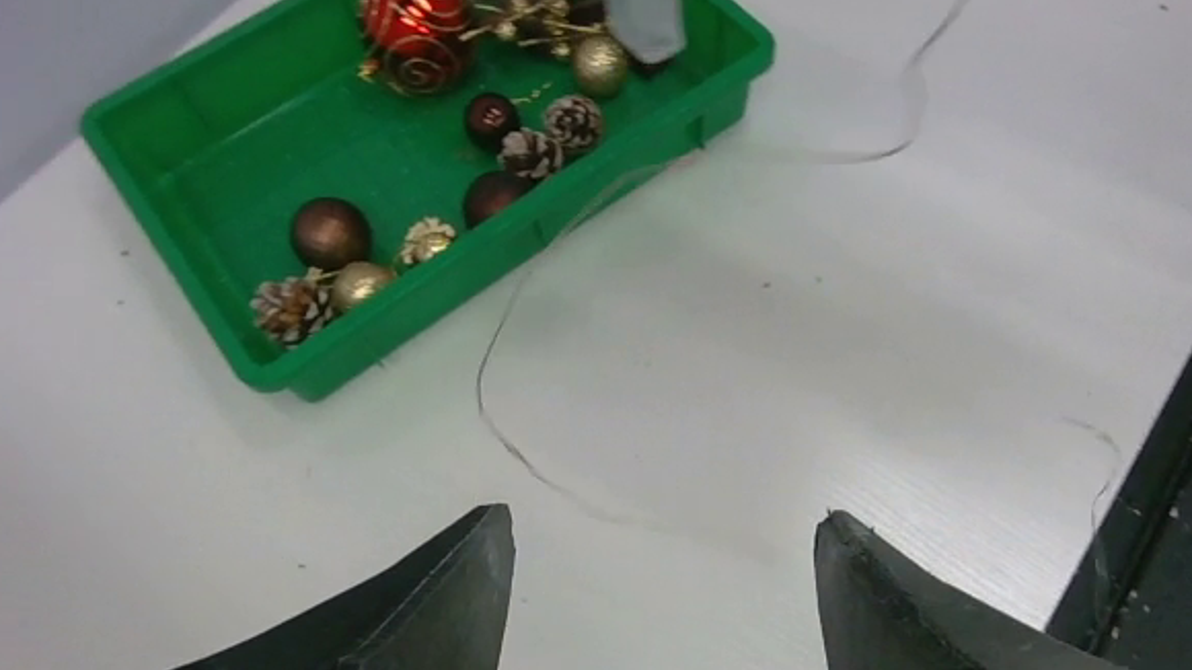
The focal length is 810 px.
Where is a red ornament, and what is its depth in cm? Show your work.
Position in the image: (412, 5)
Edges: (361, 31), (470, 24)
Apparent span = √((470 - 361)² + (31 - 24)²) = 109 px
Physical span ≈ 6.9 cm
Distance from the camera = focal length × physical span / apparent span = 810 × 6.9 / 109 = 51.3 cm
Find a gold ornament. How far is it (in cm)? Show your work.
Position in the image: (599, 62)
Edges: (600, 35), (600, 97)
Apparent span = 97 - 35 = 62 px
Physical span ≈ 3.9 cm
Distance from the camera = focal length × physical span / apparent span = 810 × 3.9 / 62 = 51.0 cm
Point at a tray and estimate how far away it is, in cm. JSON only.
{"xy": [262, 120], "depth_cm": 55.7}
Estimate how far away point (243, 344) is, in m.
0.431
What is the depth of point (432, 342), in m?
0.493
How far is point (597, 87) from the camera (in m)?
0.537
